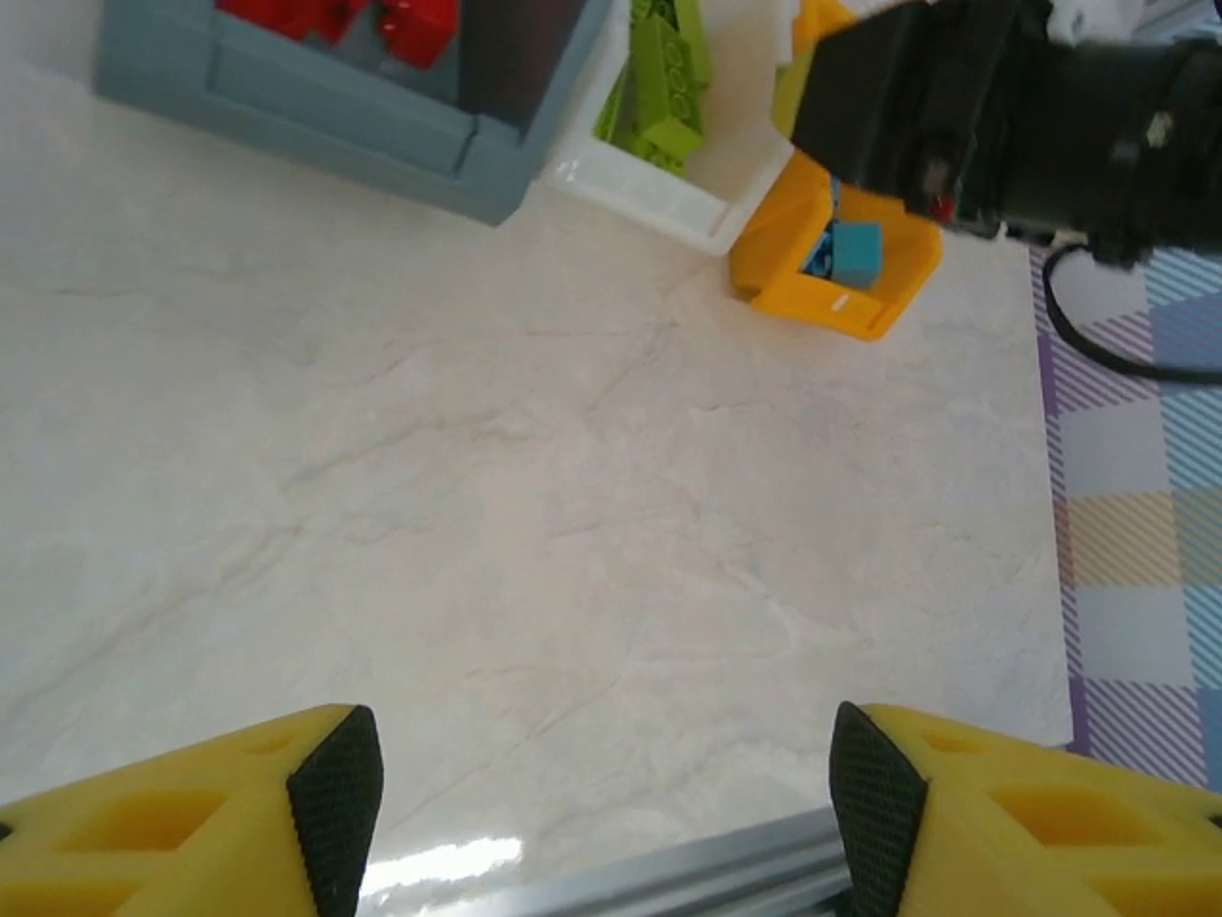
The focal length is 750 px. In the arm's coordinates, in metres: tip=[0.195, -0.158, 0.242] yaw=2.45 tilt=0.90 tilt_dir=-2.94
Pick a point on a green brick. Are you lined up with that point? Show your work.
Green brick: pixel (669, 123)
Going straight down, the gripper lands at: (209, 663)
Offset right in the image ≈ 0.176 m
Offset up in the image ≈ 0.260 m
Image right, in the arm's axes = (cos(yaw), sin(yaw)) = (cos(2.45), sin(2.45)) = (-0.770, 0.638)
Image up, in the arm's axes = (-sin(yaw), cos(yaw)) = (-0.638, -0.770)
Move = offset right × image right + offset up × image up = 0.176 × (-0.770, 0.638) + 0.260 × (-0.638, -0.770) = (-0.301, -0.088) m
New position = tip + move = (0.195, -0.158) + (-0.301, -0.088) = (-0.106, -0.246) m
Length of the move = √((-0.301)² + (-0.088)²) = 0.314 m
Lined up (within 0.02 m)? 0.314 ≥ 0.02, so no
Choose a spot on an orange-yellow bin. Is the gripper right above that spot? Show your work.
Orange-yellow bin: pixel (778, 239)
Going straight down, the gripper lands at: (209, 663)
Offset right in the image ≈ 0.260 m
Offset up in the image ≈ 0.223 m
Image right, in the arm's axes = (cos(yaw), sin(yaw)) = (cos(2.45), sin(2.45)) = (-0.770, 0.638)
Image up, in the arm's axes = (-sin(yaw), cos(yaw)) = (-0.638, -0.770)
Move = offset right × image right + offset up × image up = 0.260 × (-0.770, 0.638) + 0.223 × (-0.638, -0.770) = (-0.342, -0.006) m
New position = tip + move = (0.195, -0.158) + (-0.342, -0.006) = (-0.147, -0.164) m
Length of the move = √((-0.342)² + (-0.006)²) = 0.342 m
Lined up (within 0.02 m)? 0.342 ≥ 0.02, so no
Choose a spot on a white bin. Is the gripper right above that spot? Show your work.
White bin: pixel (701, 209)
Going straight down, the gripper lands at: (209, 663)
Offset right in the image ≈ 0.206 m
Offset up in the image ≈ 0.226 m
Image right, in the arm's axes = (cos(yaw), sin(yaw)) = (cos(2.45), sin(2.45)) = (-0.770, 0.638)
Image up, in the arm's axes = (-sin(yaw), cos(yaw)) = (-0.638, -0.770)
Move = offset right × image right + offset up × image up = 0.206 × (-0.770, 0.638) + 0.226 × (-0.638, -0.770) = (-0.303, -0.043) m
New position = tip + move = (0.195, -0.158) + (-0.303, -0.043) = (-0.108, -0.201) m
Length of the move = √((-0.303)² + (-0.043)²) = 0.306 m
Lined up (within 0.02 m)? 0.306 ≥ 0.02, so no
